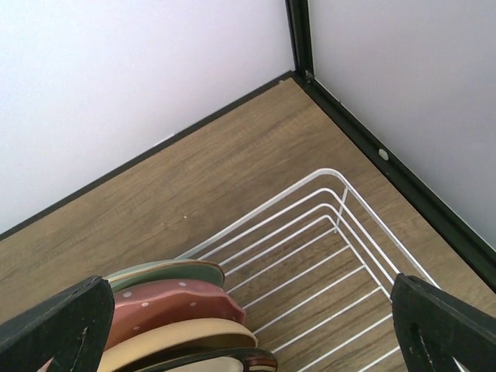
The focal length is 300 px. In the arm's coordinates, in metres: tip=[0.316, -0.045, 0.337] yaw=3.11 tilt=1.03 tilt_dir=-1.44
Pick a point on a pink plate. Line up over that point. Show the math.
Pink plate: pixel (147, 306)
Going straight down, the gripper lands at: (321, 356)
Offset right in the image ≈ -0.127 m
Offset up in the image ≈ 0.028 m
Image right, in the arm's axes = (cos(yaw), sin(yaw)) = (cos(3.11), sin(3.11)) = (-1.000, 0.032)
Image up, in the arm's axes = (-sin(yaw), cos(yaw)) = (-0.032, -1.000)
Move = offset right * image right + offset up * image up = -0.127 * (-1.000, 0.032) + 0.028 * (-0.032, -1.000) = (0.126, -0.032) m
Target = tip + move = (0.316, -0.045) + (0.126, -0.032) = (0.442, -0.077) m
Length of the move = sqrt(0.126^2 + (-0.032)^2) = 0.130 m
Already lined up (within 0.02 m)? 0.130 >= 0.02, so no
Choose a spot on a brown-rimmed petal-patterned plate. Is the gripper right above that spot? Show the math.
Brown-rimmed petal-patterned plate: pixel (212, 333)
Going straight down, the gripper lands at: (321, 356)
Offset right in the image ≈ -0.075 m
Offset up in the image ≈ 0.009 m
Image right, in the arm's axes = (cos(yaw), sin(yaw)) = (cos(3.11), sin(3.11)) = (-1.000, 0.032)
Image up, in the arm's axes = (-sin(yaw), cos(yaw)) = (-0.032, -1.000)
Move = offset right * image right + offset up * image up = -0.075 * (-1.000, 0.032) + 0.009 * (-0.032, -1.000) = (0.075, -0.011) m
Target = tip + move = (0.316, -0.045) + (0.075, -0.011) = (0.391, -0.056) m
Length of the move = sqrt(0.075^2 + (-0.011)^2) = 0.076 m
Lined up (within 0.02 m)? 0.076 >= 0.02, so no
